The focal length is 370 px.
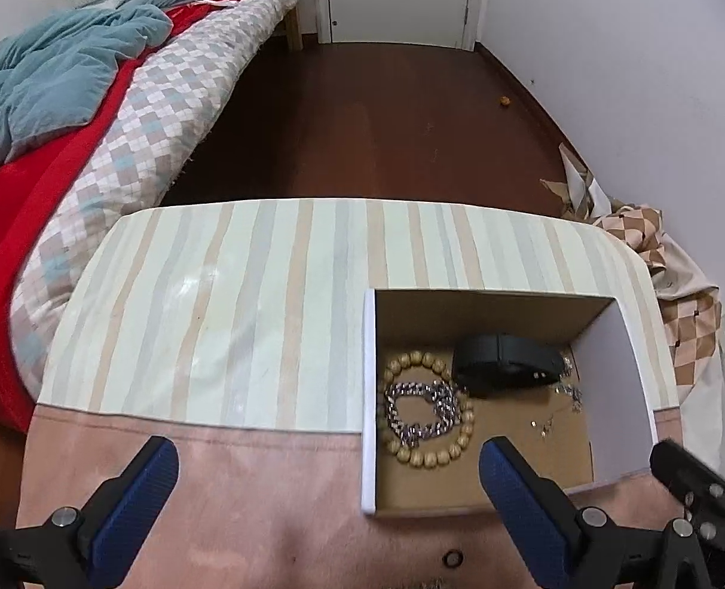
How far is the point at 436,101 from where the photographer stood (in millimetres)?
1391

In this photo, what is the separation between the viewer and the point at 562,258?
1.057ft

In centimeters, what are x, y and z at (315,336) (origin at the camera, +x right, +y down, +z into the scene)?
(-3.4, 3.1, 26.9)

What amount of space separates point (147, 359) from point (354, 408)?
0.549ft

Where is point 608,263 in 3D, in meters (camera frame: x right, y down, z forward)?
(0.253, -0.038, 0.315)

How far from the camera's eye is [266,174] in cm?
106.6

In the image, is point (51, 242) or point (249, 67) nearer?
point (51, 242)

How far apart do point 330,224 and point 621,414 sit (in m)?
0.285

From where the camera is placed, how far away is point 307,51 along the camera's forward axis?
68.88 inches

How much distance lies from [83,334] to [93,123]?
1.191 feet

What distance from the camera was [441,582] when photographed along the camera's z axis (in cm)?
17.5

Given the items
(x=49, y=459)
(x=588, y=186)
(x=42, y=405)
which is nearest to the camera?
(x=49, y=459)

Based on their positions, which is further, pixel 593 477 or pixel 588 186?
pixel 588 186

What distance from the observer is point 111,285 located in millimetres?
290

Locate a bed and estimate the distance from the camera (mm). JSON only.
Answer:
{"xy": [43, 124], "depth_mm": 368}

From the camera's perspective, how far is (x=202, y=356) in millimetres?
255

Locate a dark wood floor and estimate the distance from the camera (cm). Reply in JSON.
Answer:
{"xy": [384, 118], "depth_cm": 128.4}

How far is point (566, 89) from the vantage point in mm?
1097

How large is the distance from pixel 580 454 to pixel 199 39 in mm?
979
